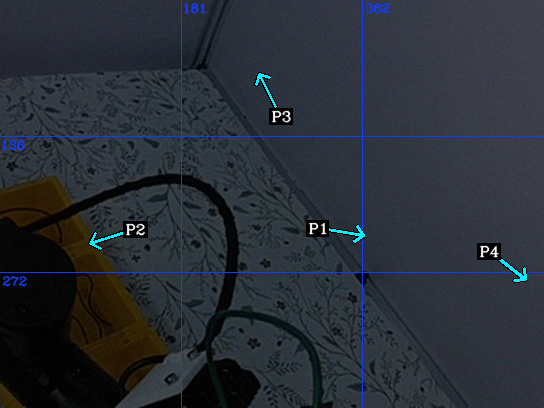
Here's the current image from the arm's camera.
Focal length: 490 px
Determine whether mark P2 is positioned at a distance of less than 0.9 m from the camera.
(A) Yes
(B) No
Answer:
A
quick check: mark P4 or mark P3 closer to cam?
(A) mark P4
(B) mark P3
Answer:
A
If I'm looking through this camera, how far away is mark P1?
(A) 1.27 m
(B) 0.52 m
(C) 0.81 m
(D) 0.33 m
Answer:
C
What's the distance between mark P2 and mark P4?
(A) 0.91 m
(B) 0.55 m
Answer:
B
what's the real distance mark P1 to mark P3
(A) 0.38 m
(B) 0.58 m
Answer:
A
